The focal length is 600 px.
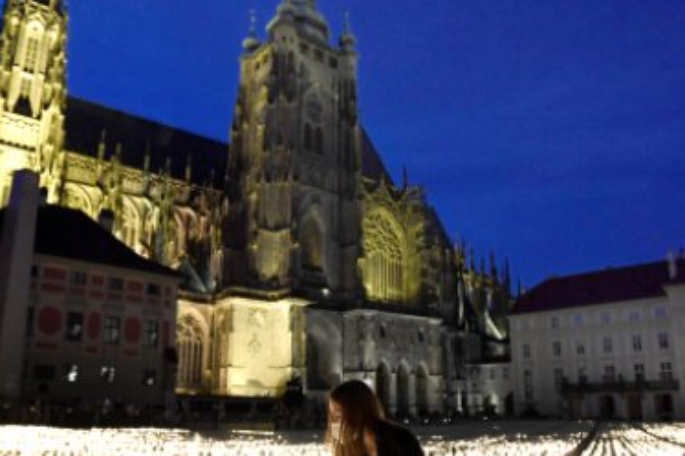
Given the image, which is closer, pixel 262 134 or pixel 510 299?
pixel 262 134

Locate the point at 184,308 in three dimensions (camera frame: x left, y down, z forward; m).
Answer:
(11.57, 5.94, 43.23)

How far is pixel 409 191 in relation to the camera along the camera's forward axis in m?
59.0

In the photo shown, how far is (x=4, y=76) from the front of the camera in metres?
43.1

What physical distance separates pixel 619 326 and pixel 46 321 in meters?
44.8

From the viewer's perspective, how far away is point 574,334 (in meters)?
53.7

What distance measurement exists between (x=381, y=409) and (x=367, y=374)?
142 feet

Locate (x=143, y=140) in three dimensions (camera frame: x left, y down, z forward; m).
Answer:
(17.84, -7.76, 54.44)

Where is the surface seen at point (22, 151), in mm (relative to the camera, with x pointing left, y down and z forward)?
(21824, -5155, 41299)

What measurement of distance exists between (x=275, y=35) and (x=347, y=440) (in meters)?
52.7

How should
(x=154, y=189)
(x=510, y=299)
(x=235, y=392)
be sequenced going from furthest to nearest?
(x=510, y=299), (x=154, y=189), (x=235, y=392)

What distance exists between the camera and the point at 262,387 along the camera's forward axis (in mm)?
41521

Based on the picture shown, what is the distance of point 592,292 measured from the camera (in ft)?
179

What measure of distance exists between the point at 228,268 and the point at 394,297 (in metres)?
16.0

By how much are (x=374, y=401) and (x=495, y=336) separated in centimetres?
6389

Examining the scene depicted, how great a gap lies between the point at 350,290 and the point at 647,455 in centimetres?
3571

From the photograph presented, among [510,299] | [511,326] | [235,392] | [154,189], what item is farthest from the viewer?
[510,299]

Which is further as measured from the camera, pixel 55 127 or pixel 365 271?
pixel 365 271

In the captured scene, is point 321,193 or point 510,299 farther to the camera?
point 510,299

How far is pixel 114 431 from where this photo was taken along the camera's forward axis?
2157 centimetres

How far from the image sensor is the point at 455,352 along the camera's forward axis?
57.9 meters

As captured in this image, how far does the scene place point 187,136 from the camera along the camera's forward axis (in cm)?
5954

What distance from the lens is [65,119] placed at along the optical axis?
48.5 m
